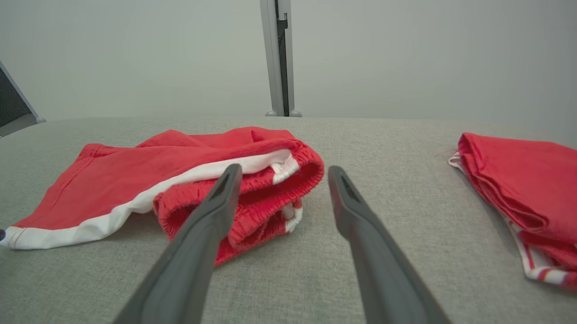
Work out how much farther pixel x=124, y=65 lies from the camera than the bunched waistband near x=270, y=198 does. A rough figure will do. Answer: Pixel x=124, y=65 sits 52cm further back.
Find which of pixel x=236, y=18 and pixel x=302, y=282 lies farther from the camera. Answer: Farther: pixel x=236, y=18
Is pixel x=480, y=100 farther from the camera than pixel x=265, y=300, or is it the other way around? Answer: Pixel x=480, y=100, by depth.
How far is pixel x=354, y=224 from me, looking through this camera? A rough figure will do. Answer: 8cm, roughly.
